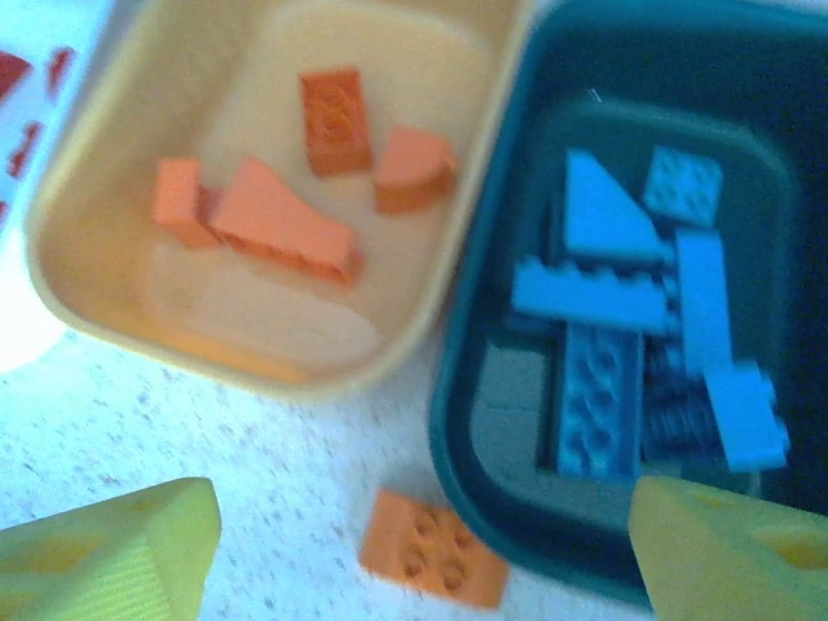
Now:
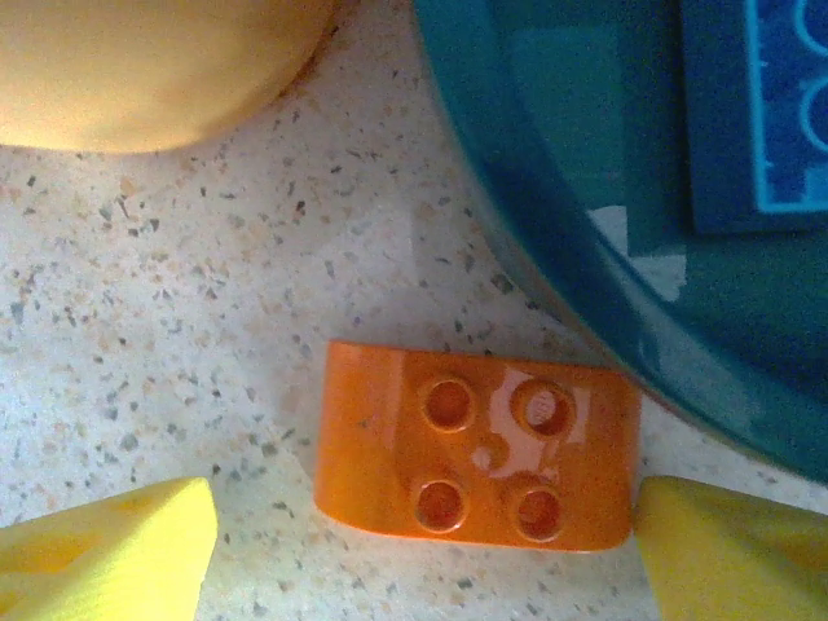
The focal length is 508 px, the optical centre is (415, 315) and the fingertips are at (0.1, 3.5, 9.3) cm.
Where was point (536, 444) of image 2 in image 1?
[457, 550]
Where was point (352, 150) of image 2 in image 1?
[406, 403]
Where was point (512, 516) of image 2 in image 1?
[442, 578]
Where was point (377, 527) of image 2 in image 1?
[383, 571]
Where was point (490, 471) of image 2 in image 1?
[436, 557]
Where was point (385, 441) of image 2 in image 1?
[395, 535]
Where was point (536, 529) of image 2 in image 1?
[451, 586]
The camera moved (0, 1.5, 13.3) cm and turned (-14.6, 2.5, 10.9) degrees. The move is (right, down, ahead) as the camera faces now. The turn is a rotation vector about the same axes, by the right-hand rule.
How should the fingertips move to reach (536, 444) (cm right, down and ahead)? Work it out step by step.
Same point in image 1: (457, 550)
Lens distortion: small
Without the rotation = (457, 550) rotated by (14.6, -2.5, -10.9) degrees = (461, 398)
Parallax in x = 461 - 536 = -75 px
Pixels from centre = 461 - 415 = 46 px
Depth = (focal length * move right - pixels from centre * move ahead) / parallax = (508 * 0 - 46 * 13.3) / (-75) = (0 - 611.8) / (-75) = -611.8 / (-75) = 8.2 cm
Right of the camera = (x - centre x) * depth / focal length = (536 - 415) * 8.2 / 508 = 2.0 cm
Down from the camera = (y - centre y) * depth / focal length = (444 - 315) * 8.2 / 508 = 2.1 cm
From the fingertips = (right, down, depth) - fingertips = (2.0, 2.1, 8.2) - (0.1, 3.5, 9.3) = (1.9, -1.4, -1.1) cm
Is that point where the fingertips would close? maybe
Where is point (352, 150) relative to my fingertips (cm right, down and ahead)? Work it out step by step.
Same point in image 1: (406, 403)
Lens distortion: small
Without the rotation = (406, 403) rotated by (14.6, -2.5, -10.9) degrees = (388, 276)
Parallax in y = 276 - 150 = 126 px
Pixels from centre = 276 - 315 = -39 px
Depth = (focal length * move down - pixels from centre * move ahead) / parallax = (508 * 1.5 - (-39) * 13.3) / 126 = (762 - (-518.7)) / 126 = 1280.7 / 126 = 10.2 cm
Right of the camera = (x - centre x) * depth / focal length = (352 - 415) * 10.2 / 508 = -1.3 cm
Down from the camera = (y - centre y) * depth / focal length = (150 - 315) * 10.2 / 508 = -3.3 cm
From the fingertips = (right, down, depth) - fingertips = (-1.3, -3.3, 10.2) - (0.1, 3.5, 9.3) = (-1.4, -6.8, 0.9) cm
Is that point where the fingertips would close? no
